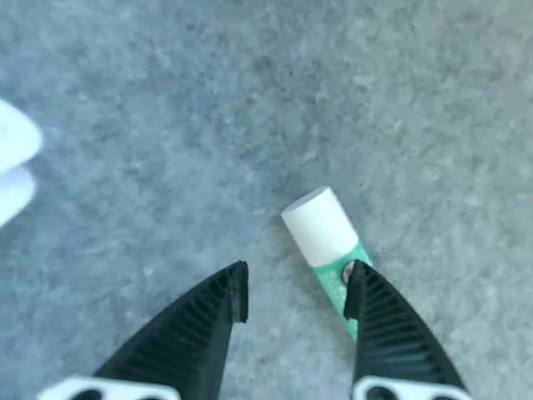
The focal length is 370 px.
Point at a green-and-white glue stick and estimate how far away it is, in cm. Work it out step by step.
Location: (319, 225)
Endpoints: (316, 275), (363, 249)
Span in the image = √((363 - 316)² + (275 - 249)²) = 54 px
Actual span ≈ 1.9 cm
Distance from the camera = focal length · actual span / span in the image = 370 · 1.9 / 54 = 13.0 cm
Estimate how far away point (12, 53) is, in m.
0.121
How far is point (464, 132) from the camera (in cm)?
14.7
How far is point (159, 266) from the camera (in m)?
0.131
